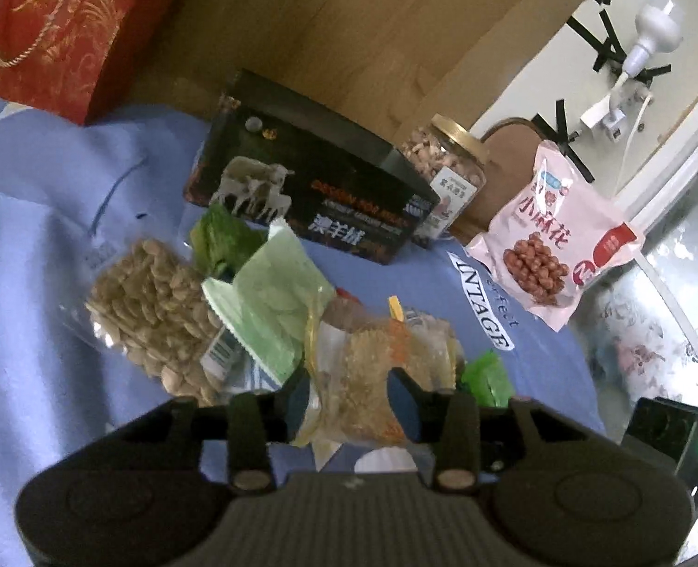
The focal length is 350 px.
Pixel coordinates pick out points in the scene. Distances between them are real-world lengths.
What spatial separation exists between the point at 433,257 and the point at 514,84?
0.279 metres

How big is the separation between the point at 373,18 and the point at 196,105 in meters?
0.222

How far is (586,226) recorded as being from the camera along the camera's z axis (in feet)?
1.388

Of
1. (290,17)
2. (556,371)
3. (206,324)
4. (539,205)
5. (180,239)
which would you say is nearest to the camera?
(206,324)

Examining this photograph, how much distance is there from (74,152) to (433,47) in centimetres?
38.6

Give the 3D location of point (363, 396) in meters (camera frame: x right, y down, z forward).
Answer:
(0.007, 0.055, 0.162)

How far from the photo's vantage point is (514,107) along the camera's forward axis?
41.2 cm

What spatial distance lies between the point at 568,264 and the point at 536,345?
136 millimetres

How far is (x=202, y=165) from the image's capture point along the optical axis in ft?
0.695

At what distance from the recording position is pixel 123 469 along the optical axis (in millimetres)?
53

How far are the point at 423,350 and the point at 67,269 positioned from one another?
204 millimetres

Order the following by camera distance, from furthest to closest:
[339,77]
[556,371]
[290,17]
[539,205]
[539,205] → [556,371] → [339,77] → [290,17]

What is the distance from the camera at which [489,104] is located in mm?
404

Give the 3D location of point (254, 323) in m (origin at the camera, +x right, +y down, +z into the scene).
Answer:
(-0.045, 0.019, 0.158)

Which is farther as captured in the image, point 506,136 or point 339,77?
point 506,136

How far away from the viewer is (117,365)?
12.4 cm

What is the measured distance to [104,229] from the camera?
0.160 m

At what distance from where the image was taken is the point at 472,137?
0.356 meters

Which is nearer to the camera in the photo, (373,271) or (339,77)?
(373,271)

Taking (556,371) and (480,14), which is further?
(556,371)

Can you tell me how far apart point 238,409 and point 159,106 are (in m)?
0.342

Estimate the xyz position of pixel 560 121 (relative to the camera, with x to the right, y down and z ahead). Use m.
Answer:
(0.333, -0.261, 0.429)

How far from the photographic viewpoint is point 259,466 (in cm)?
6.0
